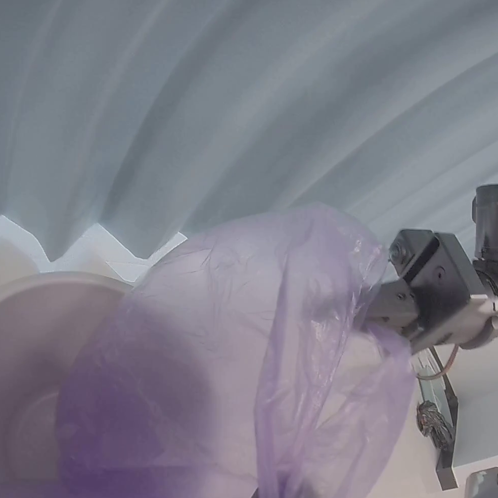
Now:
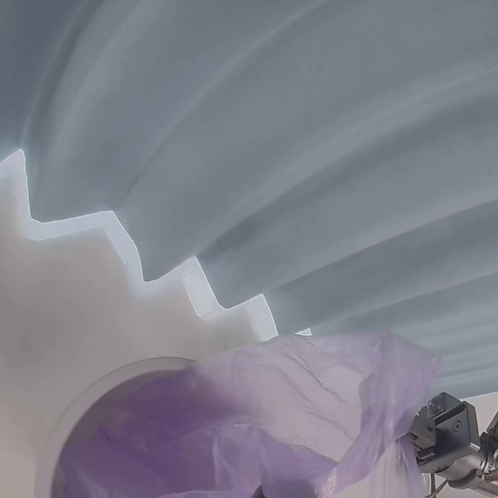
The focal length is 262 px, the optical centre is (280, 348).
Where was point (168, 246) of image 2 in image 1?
[54, 214]
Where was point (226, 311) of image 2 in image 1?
[147, 262]
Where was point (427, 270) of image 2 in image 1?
[329, 135]
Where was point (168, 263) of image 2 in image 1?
[63, 231]
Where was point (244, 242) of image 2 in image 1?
[132, 182]
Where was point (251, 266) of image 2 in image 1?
[147, 202]
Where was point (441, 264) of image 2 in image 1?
[340, 124]
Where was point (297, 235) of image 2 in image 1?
[174, 149]
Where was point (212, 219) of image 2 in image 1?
[75, 162]
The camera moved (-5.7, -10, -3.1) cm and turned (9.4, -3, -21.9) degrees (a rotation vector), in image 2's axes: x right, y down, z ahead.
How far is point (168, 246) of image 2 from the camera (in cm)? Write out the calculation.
In image 1: (54, 214)
Lens distortion: too large to triangulate
Depth by eye ≈ 36.4 cm
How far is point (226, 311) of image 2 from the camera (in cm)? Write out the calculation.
In image 1: (147, 262)
Lens distortion: too large to triangulate
Depth by eye ≈ 62.4 cm
